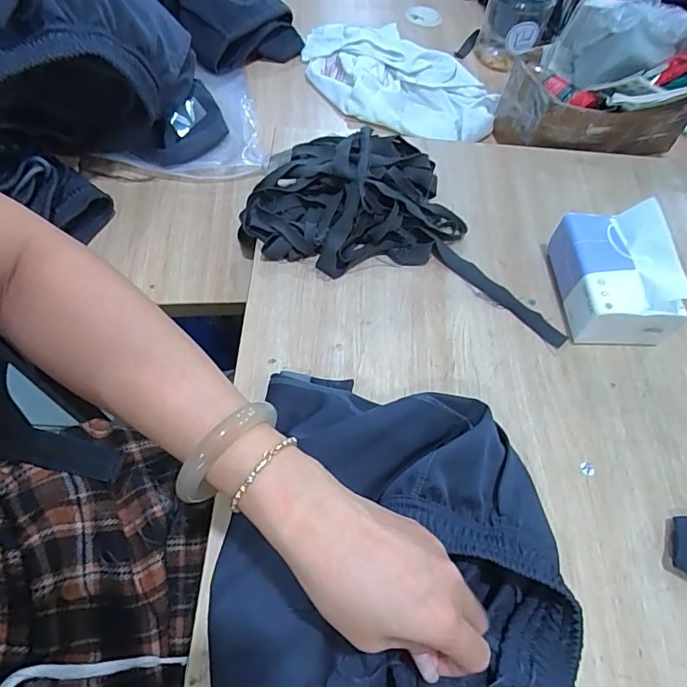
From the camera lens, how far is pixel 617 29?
554 millimetres

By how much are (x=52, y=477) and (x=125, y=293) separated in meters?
0.154

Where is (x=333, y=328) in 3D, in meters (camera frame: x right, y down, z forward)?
(-0.009, -0.014, 0.444)

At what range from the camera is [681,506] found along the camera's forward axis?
386 millimetres

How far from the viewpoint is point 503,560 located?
0.308m

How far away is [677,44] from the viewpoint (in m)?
0.576

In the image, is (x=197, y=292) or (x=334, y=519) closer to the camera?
(x=334, y=519)

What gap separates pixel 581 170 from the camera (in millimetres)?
587

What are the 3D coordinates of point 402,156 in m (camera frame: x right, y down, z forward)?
(0.060, -0.190, 0.483)

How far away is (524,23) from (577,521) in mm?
681

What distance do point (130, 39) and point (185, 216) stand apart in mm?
174

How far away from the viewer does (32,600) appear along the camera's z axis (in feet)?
0.943

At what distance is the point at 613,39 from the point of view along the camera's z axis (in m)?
0.576

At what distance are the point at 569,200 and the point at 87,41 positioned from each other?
52.4cm

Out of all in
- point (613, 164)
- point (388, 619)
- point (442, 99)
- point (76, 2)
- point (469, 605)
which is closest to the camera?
point (388, 619)

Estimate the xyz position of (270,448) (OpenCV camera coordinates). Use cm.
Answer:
(-3.9, 5.5, 25.4)

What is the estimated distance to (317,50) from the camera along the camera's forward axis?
71.0cm

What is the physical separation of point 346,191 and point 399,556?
34.0 centimetres

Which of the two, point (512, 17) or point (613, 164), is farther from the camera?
point (512, 17)

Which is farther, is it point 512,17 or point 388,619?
point 512,17

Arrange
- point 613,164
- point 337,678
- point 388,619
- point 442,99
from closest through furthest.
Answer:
point 388,619
point 337,678
point 613,164
point 442,99

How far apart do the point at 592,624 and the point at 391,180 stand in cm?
41.1

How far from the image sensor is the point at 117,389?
0.840 feet
